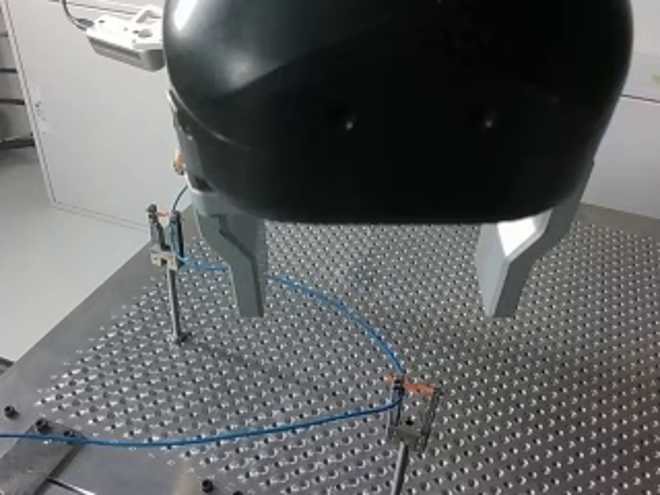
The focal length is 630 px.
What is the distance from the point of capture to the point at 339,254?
845 mm

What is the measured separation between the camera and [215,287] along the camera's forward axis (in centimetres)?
77.3

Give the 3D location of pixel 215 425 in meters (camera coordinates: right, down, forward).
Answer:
(-0.111, 0.173, 0.602)

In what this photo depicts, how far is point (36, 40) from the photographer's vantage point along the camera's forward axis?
1771 millimetres

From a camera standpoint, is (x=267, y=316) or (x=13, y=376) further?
(x=267, y=316)

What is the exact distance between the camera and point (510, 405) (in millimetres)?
645

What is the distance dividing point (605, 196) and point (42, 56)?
5.058ft

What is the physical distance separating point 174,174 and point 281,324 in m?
1.249

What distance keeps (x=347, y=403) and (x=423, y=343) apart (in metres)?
0.128

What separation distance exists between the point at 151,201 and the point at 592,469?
1.621 meters

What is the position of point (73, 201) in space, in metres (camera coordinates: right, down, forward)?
(-0.843, -0.152, 2.063)

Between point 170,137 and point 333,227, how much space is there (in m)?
1.051

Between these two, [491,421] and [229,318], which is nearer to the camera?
[491,421]

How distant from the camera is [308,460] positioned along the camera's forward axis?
577 mm

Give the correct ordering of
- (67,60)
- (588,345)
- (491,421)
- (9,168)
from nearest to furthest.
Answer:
(491,421) → (588,345) → (67,60) → (9,168)

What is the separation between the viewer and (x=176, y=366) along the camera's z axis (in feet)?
2.174

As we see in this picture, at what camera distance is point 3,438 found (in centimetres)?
57.6

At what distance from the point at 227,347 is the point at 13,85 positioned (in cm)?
187.4

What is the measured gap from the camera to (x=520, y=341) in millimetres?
725

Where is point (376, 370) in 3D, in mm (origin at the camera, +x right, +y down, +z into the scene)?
(50, 133, 674)

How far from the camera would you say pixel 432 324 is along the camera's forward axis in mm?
739

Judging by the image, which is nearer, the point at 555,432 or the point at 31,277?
the point at 555,432

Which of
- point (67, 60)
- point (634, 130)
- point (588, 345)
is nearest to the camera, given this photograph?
point (588, 345)
